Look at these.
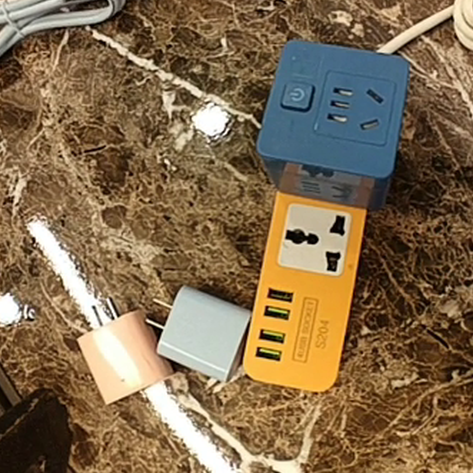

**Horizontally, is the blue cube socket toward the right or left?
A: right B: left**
A

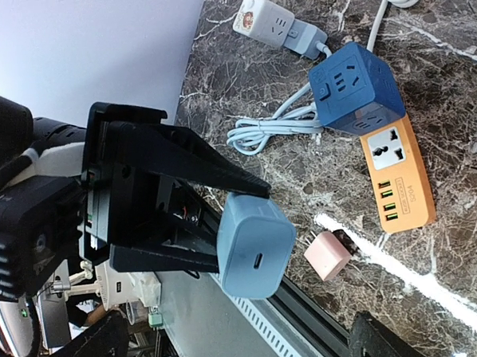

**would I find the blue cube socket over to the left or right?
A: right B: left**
A

